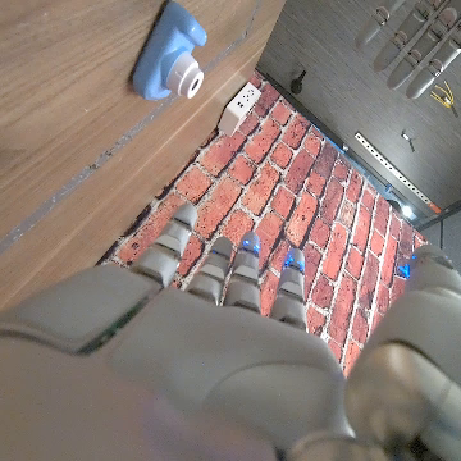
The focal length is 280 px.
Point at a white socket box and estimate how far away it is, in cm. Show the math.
Pixel: (240, 99)
Edges: (222, 132), (253, 86)
Apparent size = √((253 - 222)² + (132 - 86)²) = 55 px
Physical size ≈ 14.6 cm
Distance from the camera = focal length · physical size / apparent size = 280 · 14.6 / 55 = 74.3 cm
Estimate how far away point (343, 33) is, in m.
1.66
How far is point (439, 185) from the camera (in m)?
2.02
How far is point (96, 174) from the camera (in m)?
0.32
